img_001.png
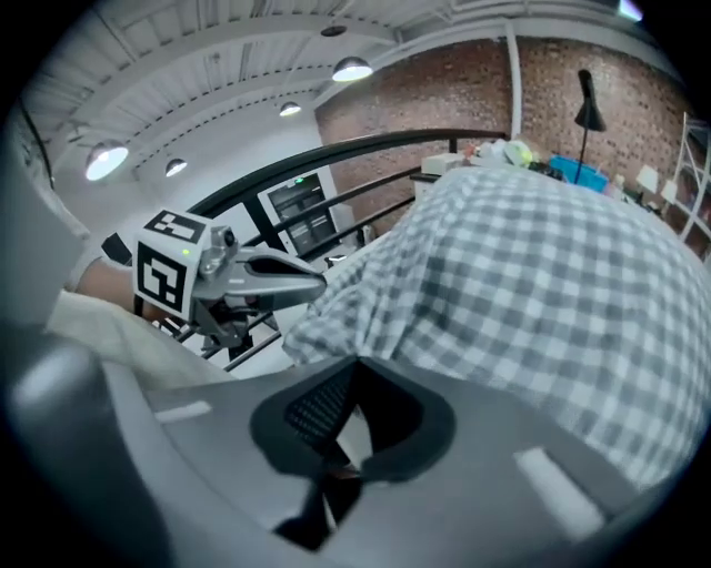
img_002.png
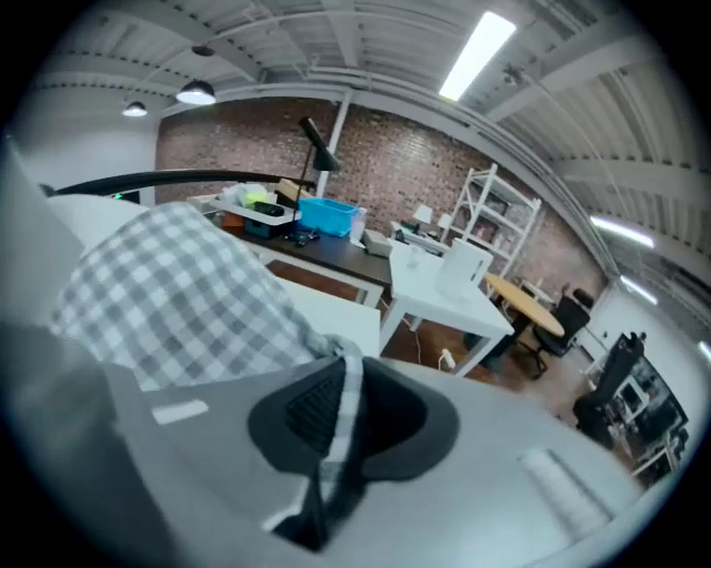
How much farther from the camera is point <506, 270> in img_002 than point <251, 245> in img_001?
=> 1.46 m
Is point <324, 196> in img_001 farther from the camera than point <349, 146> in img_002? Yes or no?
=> yes
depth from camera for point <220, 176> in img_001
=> 3.65 m
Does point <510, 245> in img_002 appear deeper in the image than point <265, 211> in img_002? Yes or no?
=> yes
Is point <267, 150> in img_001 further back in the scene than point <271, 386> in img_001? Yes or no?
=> yes
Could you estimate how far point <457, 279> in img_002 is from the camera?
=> 0.63 m
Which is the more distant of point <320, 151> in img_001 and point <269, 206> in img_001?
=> point <269, 206> in img_001
